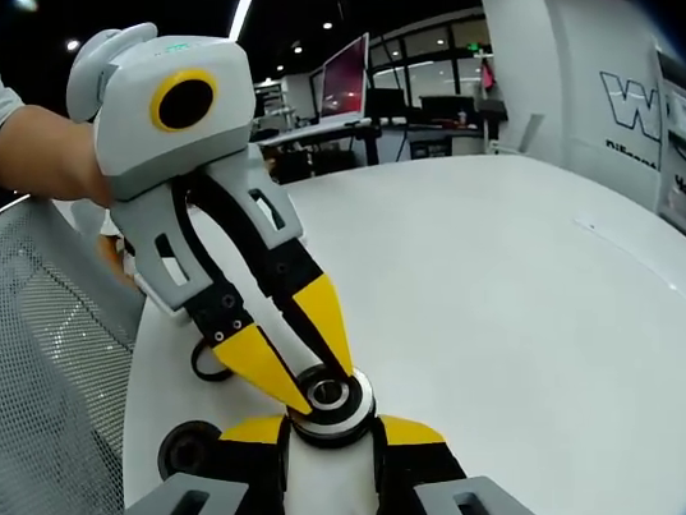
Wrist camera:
which farther the spot at pixel column 466, row 118 or the spot at pixel column 189, row 361: The spot at pixel column 466, row 118
range to the spot at pixel column 230, row 352: 9.8 centimeters
lens-to-spot at pixel column 289, row 115 distance: 367.3 centimeters
